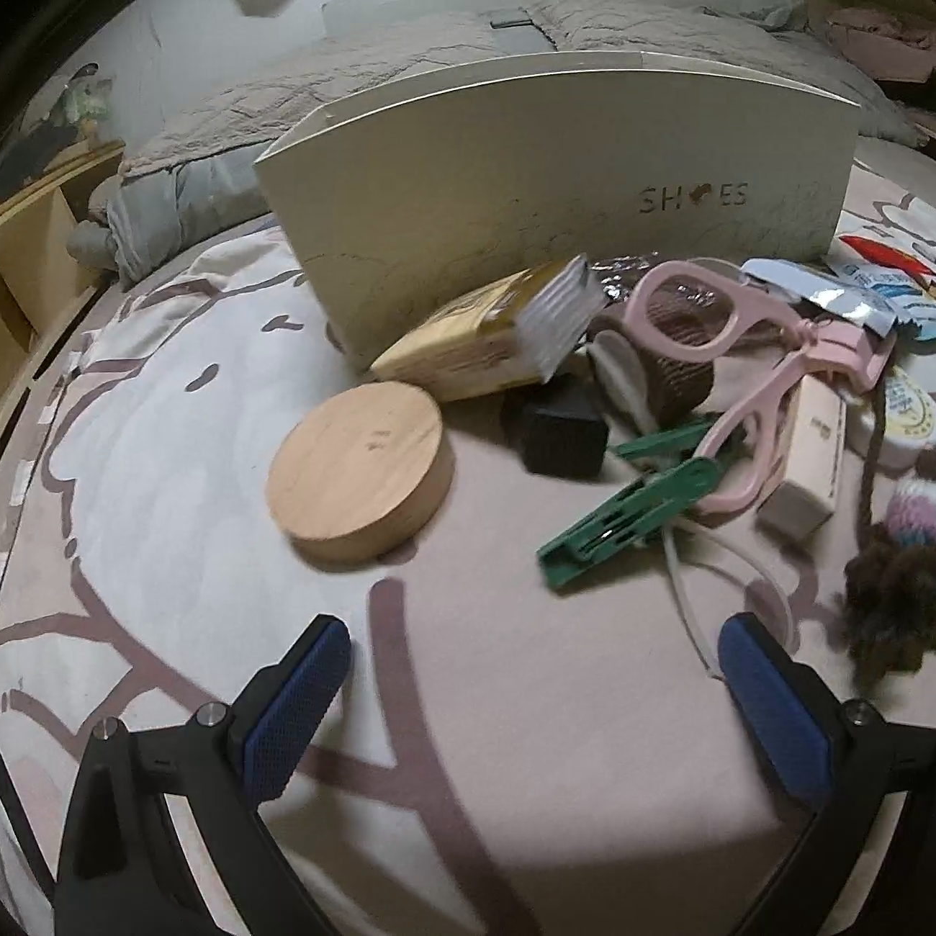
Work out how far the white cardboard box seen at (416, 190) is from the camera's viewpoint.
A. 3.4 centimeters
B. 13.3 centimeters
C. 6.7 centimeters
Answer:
B
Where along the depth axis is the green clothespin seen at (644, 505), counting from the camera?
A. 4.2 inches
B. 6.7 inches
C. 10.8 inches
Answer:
A
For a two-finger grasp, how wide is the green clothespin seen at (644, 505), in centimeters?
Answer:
1.3 centimeters
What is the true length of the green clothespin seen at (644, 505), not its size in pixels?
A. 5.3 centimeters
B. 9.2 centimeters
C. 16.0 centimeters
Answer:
A
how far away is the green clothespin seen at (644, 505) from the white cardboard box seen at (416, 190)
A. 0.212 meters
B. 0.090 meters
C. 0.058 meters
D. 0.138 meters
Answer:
D
